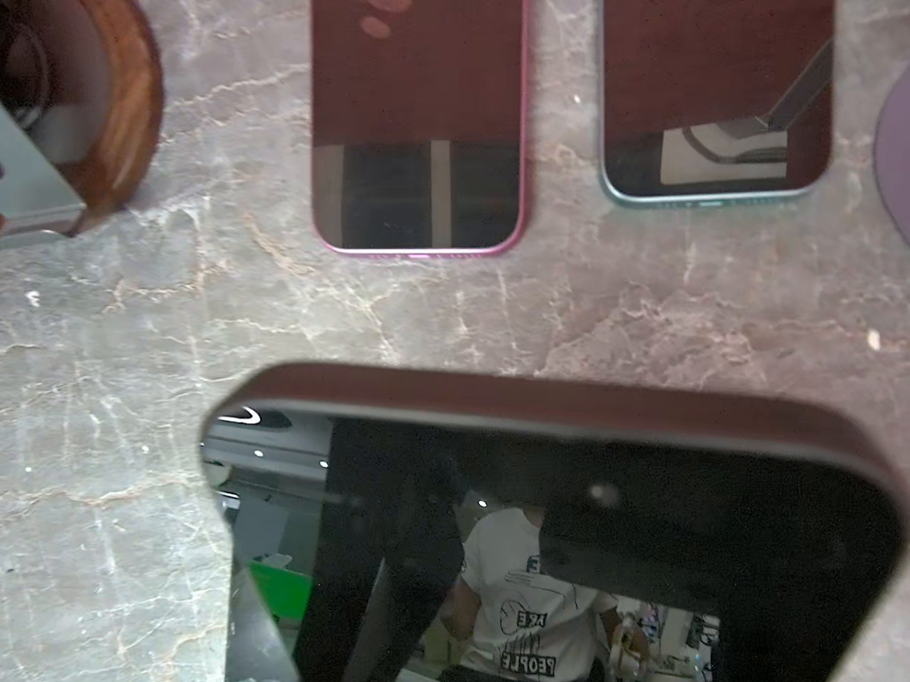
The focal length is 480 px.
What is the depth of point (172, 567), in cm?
17.3
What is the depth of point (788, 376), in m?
0.156
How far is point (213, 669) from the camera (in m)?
0.173
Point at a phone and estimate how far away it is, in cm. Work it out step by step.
Pixel: (416, 65)
Endpoints: (312, 128), (523, 128)
Apparent size = 523 − 312 = 211 px
Physical size ≈ 7.0 cm
Distance from the camera = focal length × physical size / apparent size = 480 × 7.0 / 211 = 15.9 cm
